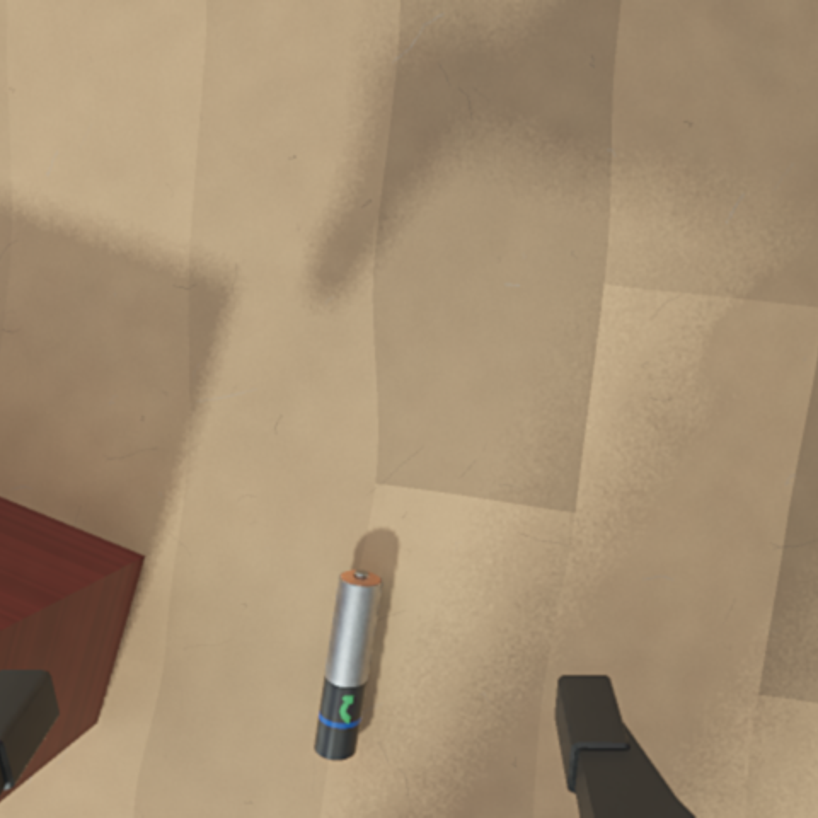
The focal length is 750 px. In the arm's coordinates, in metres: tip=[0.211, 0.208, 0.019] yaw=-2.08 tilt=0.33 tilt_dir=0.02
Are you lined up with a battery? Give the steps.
Battery: at (348, 665)
Going straight down, the gripper lands at: (390, 581)
Gap right in the image ≈ -0.008 m
Gap up in the image ≈ -0.017 m
Image right, in the arm's axes = (cos(yaw), sin(yaw)) = (cos(-2.08), sin(-2.08)) = (-0.487, -0.873)
Image up, in the arm's axes = (-sin(yaw), cos(yaw)) = (0.873, -0.487)
Move = gap right * image right + gap up * image up = -0.008 * (-0.487, -0.873) + (-0.017) * (0.873, -0.487) = (-0.011, 0.015) m
New position = tip + move = (0.211, 0.208) + (-0.011, 0.015) = (0.200, 0.223) m
Length of the move = sqrt((-0.011)^2 + 0.015^2) = 0.019 m
Lined up (within 0.02 m)? 0.019 < 0.02, so yes
